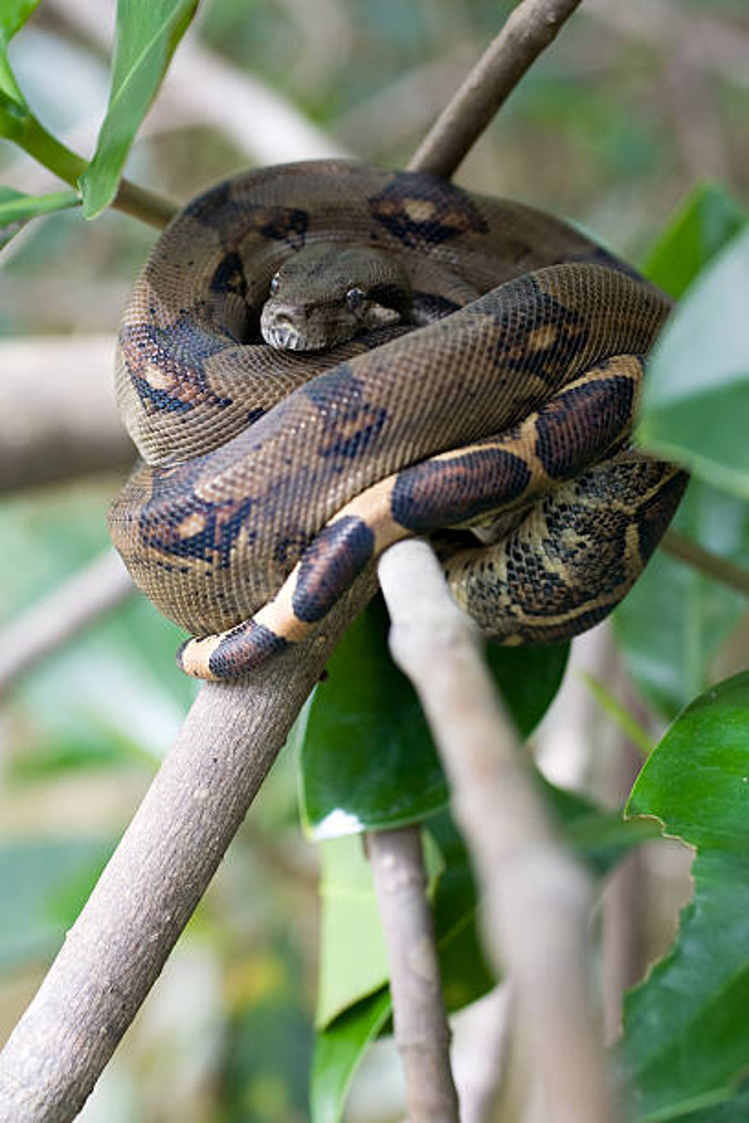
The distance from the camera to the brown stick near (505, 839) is 20.8 in.
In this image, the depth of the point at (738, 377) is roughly 24.7 in.
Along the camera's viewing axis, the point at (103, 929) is 30.7 in out.
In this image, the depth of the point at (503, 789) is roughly 21.4 in.
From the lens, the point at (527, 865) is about 20.4 in away.
